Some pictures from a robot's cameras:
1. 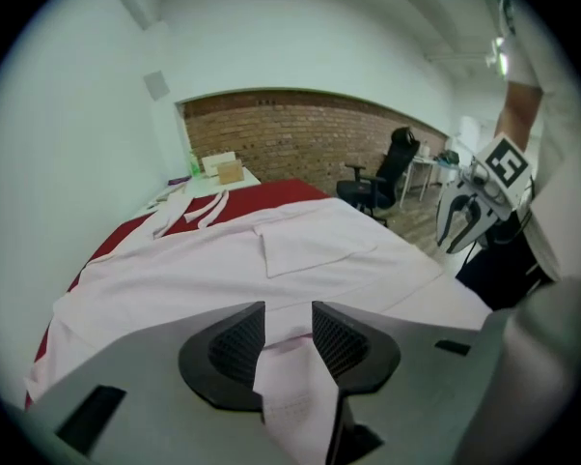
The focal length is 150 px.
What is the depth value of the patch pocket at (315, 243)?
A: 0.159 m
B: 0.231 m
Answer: B: 0.231 m
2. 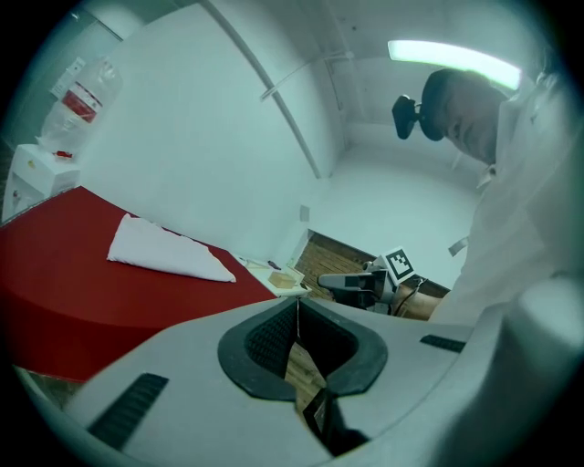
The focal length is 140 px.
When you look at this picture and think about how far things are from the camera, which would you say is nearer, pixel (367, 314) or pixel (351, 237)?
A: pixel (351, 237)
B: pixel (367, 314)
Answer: B: pixel (367, 314)
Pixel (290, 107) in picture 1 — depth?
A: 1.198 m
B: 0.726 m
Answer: A: 1.198 m
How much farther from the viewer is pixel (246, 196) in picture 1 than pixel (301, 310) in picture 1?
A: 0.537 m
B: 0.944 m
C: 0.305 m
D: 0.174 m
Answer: C: 0.305 m
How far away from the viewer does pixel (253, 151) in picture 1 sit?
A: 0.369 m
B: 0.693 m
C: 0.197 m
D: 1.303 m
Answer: D: 1.303 m
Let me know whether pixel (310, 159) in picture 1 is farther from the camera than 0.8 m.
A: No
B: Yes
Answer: B: Yes
